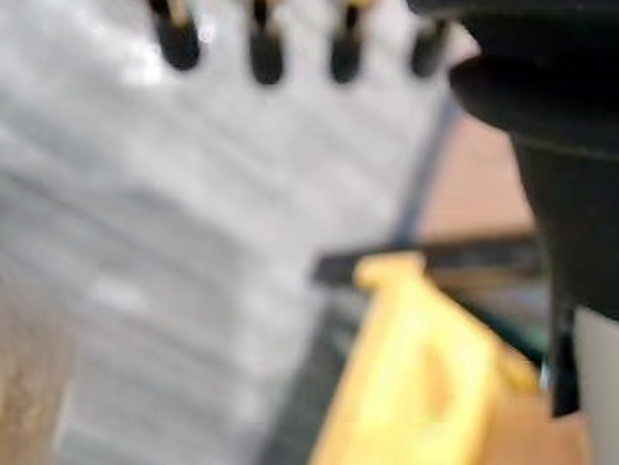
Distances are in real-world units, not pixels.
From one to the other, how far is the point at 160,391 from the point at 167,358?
0.036m

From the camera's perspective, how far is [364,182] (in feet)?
2.639

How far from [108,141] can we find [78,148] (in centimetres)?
3.4

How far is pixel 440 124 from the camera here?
2.748 feet

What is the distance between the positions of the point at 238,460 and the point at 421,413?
240mm

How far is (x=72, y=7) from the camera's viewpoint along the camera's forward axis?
0.568 m

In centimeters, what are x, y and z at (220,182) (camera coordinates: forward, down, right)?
(66.4, -6.5, -11.3)

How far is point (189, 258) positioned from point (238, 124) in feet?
0.614

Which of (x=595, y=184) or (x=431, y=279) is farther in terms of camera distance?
(x=431, y=279)

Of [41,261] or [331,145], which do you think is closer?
[41,261]

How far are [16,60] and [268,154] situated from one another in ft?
1.037

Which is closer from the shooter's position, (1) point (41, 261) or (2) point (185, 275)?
(1) point (41, 261)

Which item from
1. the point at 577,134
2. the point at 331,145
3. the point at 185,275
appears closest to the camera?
the point at 577,134

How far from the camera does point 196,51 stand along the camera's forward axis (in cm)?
16.2

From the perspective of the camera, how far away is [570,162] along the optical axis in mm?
61

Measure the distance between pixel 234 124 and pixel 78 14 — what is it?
0.223m

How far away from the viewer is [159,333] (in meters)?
0.605

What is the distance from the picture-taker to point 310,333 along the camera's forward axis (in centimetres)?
72.4

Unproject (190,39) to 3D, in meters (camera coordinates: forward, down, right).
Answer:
(0.154, -0.058, -0.036)

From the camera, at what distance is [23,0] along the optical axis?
0.536 metres

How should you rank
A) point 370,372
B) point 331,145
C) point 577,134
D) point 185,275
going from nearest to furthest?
point 577,134, point 370,372, point 185,275, point 331,145

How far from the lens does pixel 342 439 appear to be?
19.85 inches

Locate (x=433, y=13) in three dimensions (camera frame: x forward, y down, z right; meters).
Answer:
(0.071, -0.030, 0.017)
